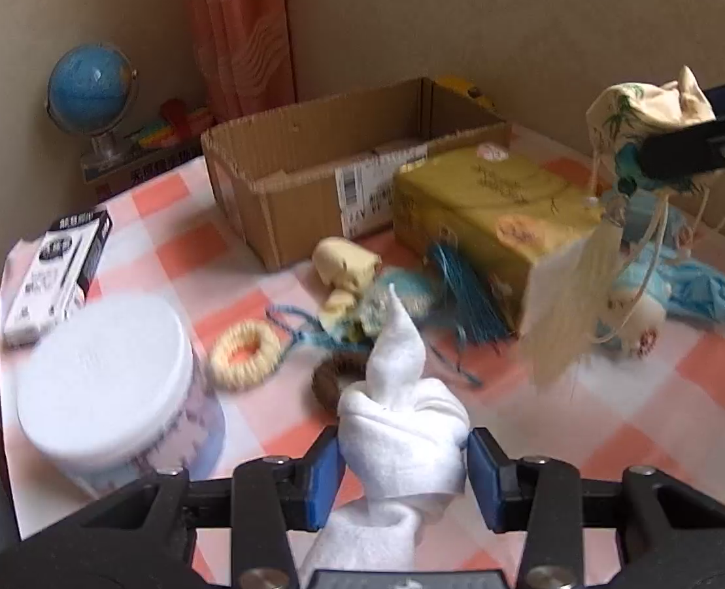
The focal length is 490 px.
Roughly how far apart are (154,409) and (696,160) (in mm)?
233

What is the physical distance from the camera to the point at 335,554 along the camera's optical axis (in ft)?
0.364

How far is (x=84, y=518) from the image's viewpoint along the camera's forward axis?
0.072 metres

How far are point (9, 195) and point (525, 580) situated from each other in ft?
4.515

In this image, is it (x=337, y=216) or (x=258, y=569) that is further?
(x=337, y=216)

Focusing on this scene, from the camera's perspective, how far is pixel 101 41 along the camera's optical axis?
0.965 metres

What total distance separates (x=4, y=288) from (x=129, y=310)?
27.3 cm

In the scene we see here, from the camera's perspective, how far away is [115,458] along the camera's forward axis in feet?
0.606

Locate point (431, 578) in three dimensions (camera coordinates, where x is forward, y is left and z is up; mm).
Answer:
(59, -9, -39)

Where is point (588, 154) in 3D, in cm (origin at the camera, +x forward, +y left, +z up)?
(46.8, -23.9, 15.4)

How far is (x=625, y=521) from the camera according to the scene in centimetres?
7.7

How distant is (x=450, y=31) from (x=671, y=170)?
0.502 metres

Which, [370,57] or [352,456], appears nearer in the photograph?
[352,456]

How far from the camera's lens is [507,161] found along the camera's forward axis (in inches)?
13.13

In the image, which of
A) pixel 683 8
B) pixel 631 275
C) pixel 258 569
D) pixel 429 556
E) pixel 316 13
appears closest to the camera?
pixel 258 569

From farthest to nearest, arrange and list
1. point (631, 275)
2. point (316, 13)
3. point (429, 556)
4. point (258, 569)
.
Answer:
point (316, 13) > point (631, 275) > point (429, 556) > point (258, 569)

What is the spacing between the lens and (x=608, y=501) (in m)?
0.087

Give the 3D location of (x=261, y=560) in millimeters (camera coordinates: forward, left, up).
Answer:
(65, 16, -40)

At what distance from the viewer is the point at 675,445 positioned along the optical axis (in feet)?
0.716

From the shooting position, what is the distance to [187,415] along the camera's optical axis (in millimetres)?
221

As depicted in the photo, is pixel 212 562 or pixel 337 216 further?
pixel 337 216

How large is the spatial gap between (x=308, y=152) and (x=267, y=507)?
1.336 ft

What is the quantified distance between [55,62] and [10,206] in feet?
1.263
